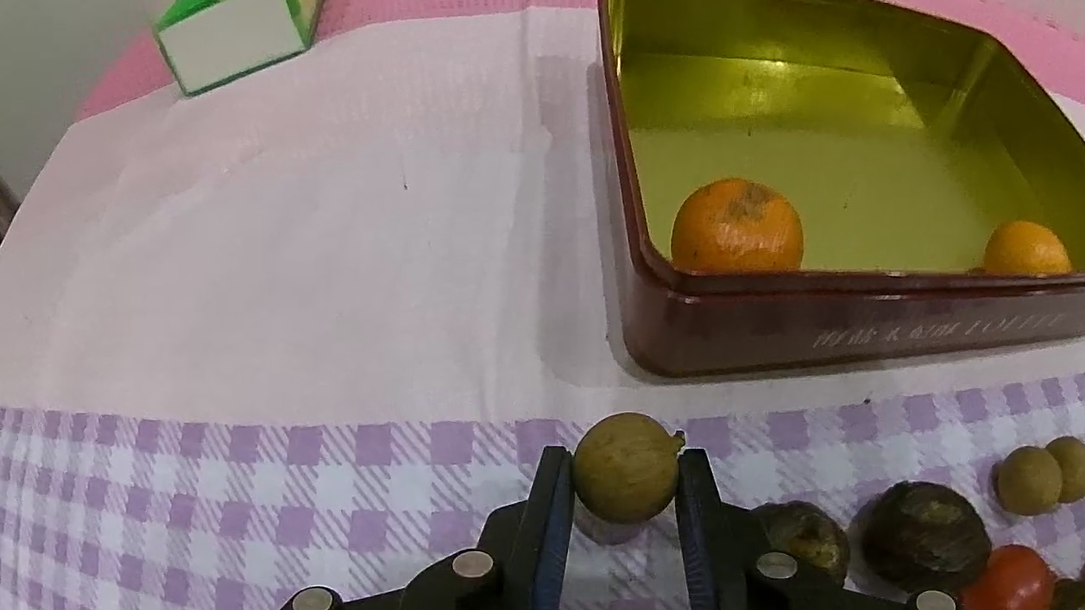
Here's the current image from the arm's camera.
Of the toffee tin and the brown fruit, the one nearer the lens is the brown fruit.
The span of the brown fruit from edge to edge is 0.023m.
